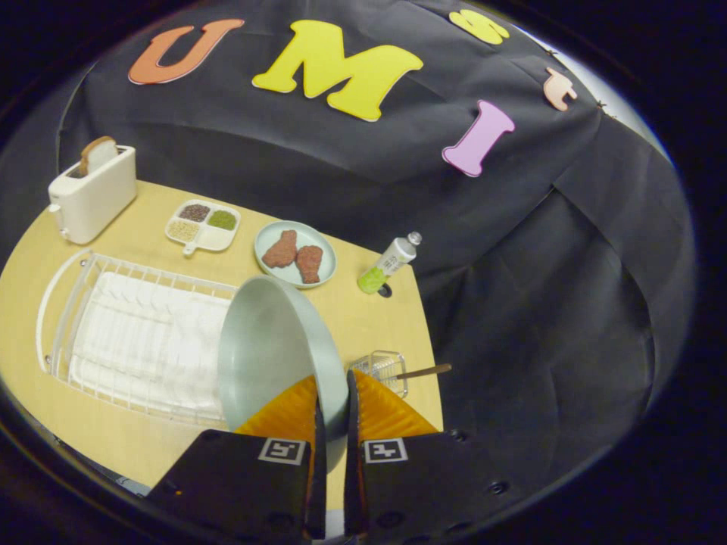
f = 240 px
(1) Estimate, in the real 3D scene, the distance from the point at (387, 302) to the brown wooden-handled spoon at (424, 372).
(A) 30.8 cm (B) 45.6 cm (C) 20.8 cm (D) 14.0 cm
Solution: A
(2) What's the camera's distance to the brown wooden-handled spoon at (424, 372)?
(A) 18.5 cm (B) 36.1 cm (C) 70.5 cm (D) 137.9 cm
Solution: B
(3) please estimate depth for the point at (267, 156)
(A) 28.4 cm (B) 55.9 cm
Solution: B
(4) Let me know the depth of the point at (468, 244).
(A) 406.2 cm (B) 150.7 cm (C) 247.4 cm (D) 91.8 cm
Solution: D
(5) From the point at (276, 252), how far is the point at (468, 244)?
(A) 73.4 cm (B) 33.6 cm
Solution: A
